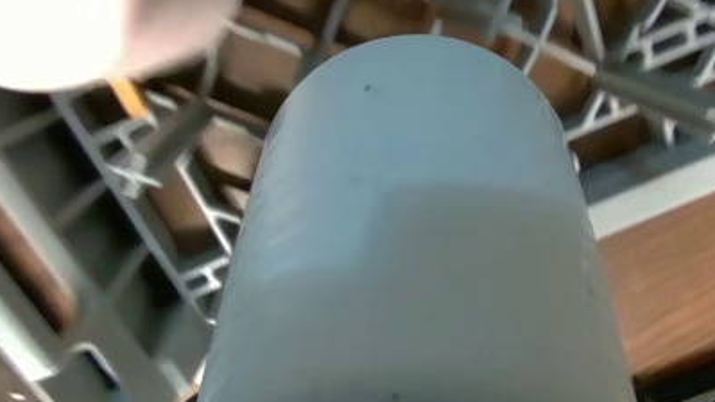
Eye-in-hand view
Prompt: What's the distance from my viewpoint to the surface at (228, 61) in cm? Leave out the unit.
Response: 24.0

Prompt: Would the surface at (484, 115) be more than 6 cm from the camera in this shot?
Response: Yep

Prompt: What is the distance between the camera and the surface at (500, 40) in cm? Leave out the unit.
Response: 24.0

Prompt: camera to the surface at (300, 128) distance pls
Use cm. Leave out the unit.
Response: 10.2

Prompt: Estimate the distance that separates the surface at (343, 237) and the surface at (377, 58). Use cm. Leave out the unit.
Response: 4.5

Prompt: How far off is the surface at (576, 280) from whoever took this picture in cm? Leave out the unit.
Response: 7.7

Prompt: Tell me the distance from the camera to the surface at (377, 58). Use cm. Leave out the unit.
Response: 10.8

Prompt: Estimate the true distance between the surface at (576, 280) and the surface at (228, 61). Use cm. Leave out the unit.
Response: 19.4

